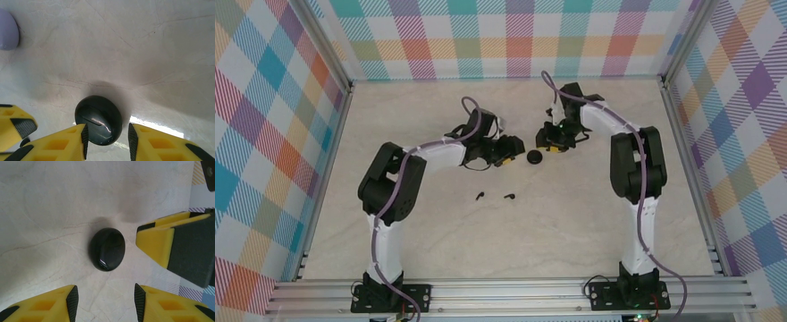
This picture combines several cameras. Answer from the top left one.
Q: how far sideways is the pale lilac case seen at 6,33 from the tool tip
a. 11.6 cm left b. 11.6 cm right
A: a.
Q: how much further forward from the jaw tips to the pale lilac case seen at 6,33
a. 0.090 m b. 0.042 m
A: a.
